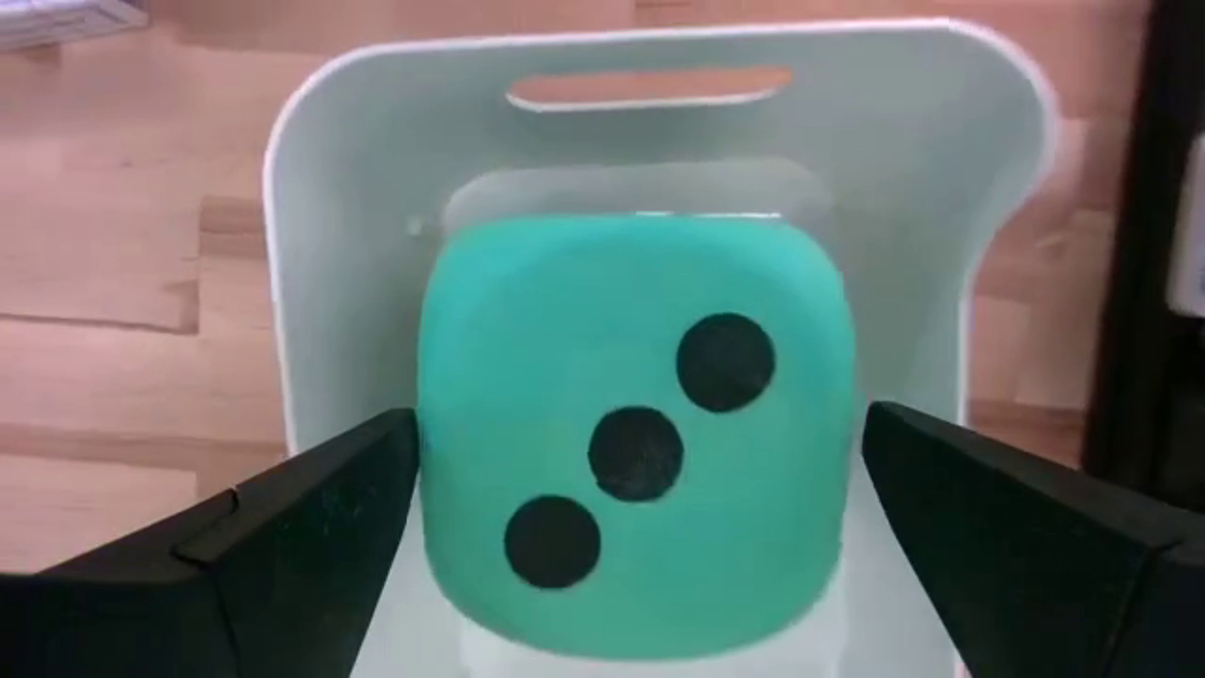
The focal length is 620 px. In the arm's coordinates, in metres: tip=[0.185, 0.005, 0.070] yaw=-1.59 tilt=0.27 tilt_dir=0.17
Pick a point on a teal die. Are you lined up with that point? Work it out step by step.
Teal die: at (691, 430)
Where the gripper would land: (658, 440)
Gap right in the picture ≈ 0.004 m
Gap up in the picture ≈ 0.007 m
Picture right, in the arm's axes = (cos(yaw), sin(yaw)) = (cos(-1.59), sin(-1.59)) = (-0.019, -1.000)
Picture up, in the arm's axes = (-sin(yaw), cos(yaw)) = (1.000, -0.019)
Move = gap right * picture right + gap up * picture up = 0.004 * (-0.019, -1.000) + 0.007 * (1.000, -0.019) = (0.007, -0.004) m
New position = tip + move = (0.185, 0.005) + (0.007, -0.004) = (0.192, 0.001) m
Length of the move = sqrt(0.007^2 + (-0.004)^2) = 0.008 m
Lined up (within 0.02 m)? 0.008 < 0.02, so yes
